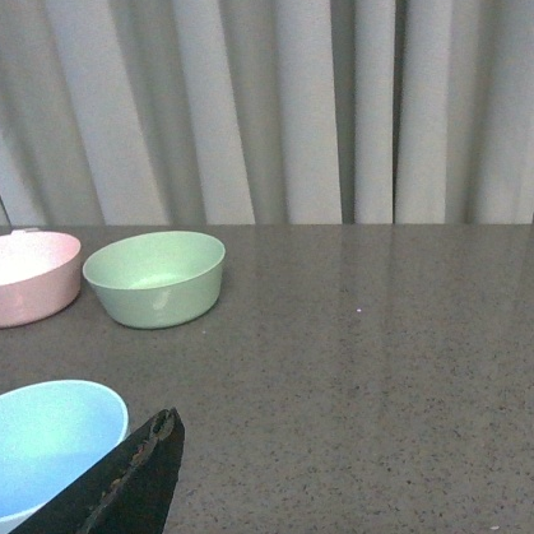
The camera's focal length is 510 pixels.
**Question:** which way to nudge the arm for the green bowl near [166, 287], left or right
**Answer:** Left.

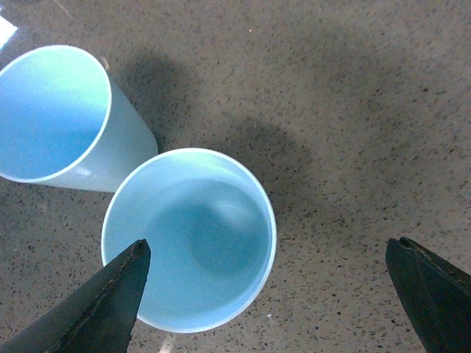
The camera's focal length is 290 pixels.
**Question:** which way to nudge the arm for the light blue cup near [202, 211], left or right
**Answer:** Left.

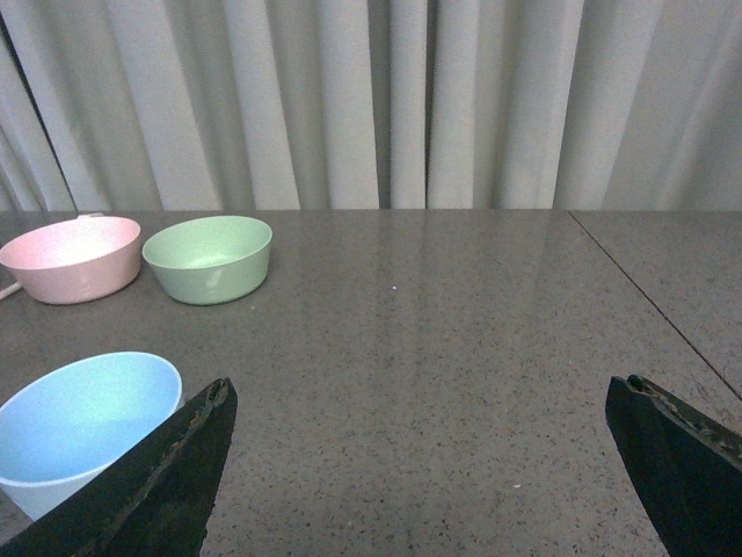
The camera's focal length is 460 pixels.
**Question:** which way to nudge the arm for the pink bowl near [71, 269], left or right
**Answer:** Left.

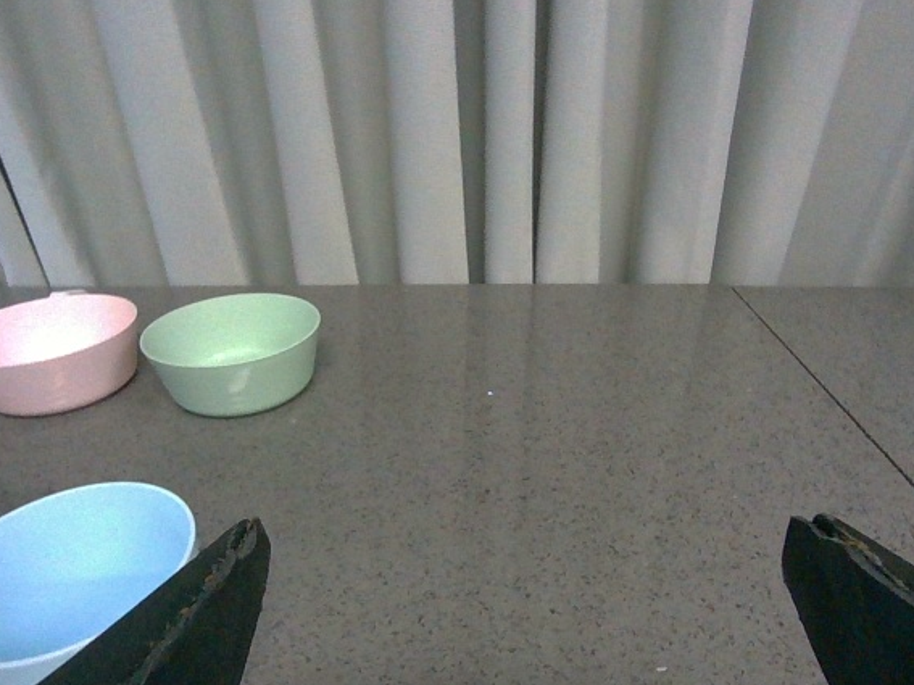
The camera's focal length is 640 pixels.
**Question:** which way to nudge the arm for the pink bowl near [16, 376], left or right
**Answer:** Left.

